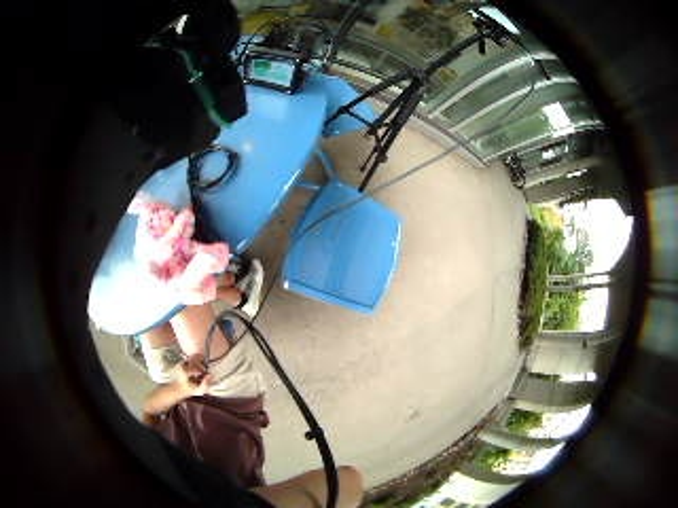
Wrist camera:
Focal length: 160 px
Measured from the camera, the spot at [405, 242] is 124.7 cm away.
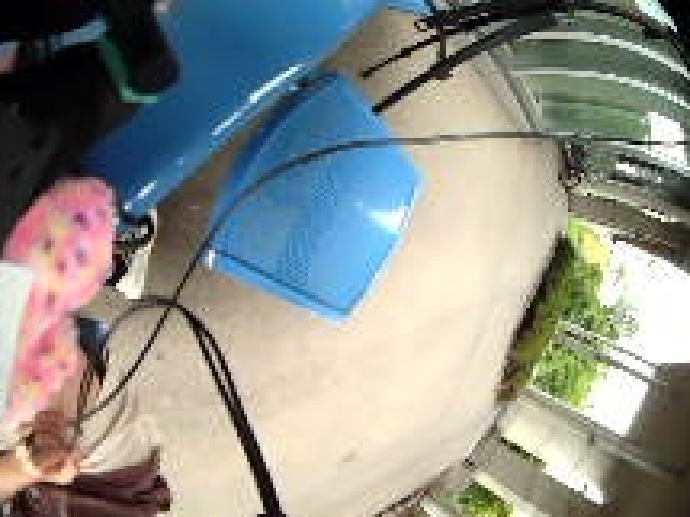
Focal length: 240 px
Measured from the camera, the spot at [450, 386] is 234.5 cm away.
